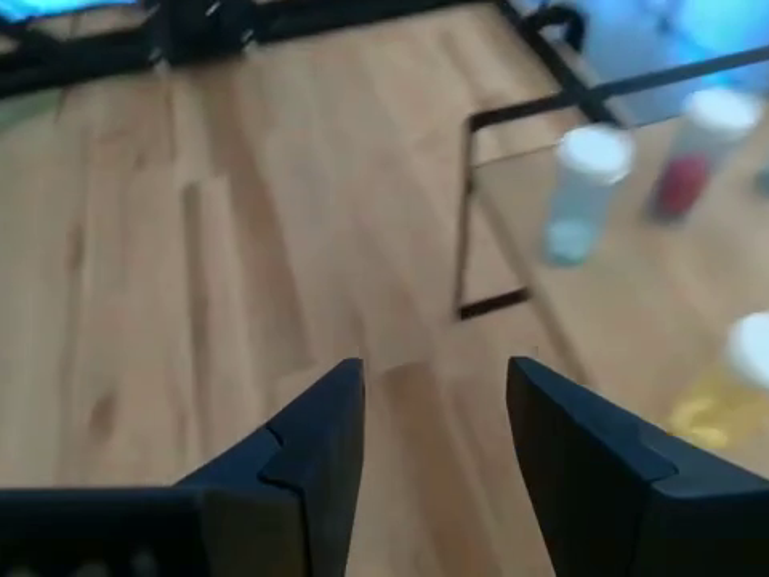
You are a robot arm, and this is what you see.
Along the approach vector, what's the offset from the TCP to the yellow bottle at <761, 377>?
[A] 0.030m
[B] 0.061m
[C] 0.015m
[A]
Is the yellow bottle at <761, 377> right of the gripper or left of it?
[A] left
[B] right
[B]
